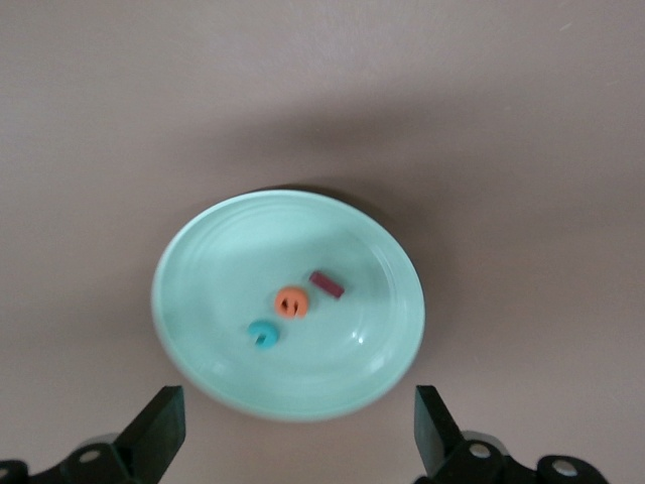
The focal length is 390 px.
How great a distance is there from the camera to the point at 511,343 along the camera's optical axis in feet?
1.052

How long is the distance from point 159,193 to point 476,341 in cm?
27.3

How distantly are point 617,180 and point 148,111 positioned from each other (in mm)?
319

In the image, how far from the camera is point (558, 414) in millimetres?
351

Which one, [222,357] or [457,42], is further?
[222,357]

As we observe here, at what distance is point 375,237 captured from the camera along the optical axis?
26.5 centimetres

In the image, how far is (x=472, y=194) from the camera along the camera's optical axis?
0.271 m

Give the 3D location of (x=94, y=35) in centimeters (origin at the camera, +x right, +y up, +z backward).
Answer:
(-14.3, 13.0, -23.9)

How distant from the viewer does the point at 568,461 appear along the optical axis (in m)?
0.095

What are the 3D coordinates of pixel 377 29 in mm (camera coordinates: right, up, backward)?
(31, 130, -233)

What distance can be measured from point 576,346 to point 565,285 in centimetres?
6.2

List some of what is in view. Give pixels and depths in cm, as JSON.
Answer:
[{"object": "green plate", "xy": [202, 352], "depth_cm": 31.2}]

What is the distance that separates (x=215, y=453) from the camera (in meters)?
0.384

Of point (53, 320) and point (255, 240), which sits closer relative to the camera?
point (255, 240)

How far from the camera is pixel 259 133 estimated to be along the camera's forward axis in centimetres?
25.9

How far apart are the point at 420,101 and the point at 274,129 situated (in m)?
0.096

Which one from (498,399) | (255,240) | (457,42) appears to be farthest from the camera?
(498,399)

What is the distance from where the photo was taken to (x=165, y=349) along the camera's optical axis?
0.335m
